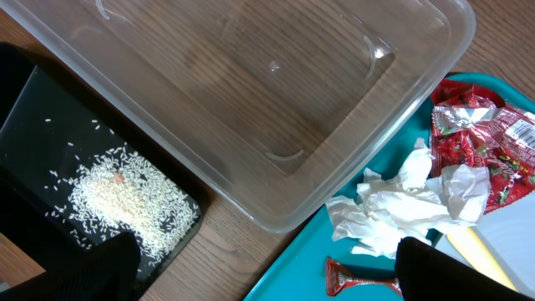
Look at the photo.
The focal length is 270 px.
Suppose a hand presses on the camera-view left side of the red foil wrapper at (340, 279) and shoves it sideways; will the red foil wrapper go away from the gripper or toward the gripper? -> Away from the gripper
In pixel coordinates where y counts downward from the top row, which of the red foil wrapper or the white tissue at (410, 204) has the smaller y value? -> The white tissue
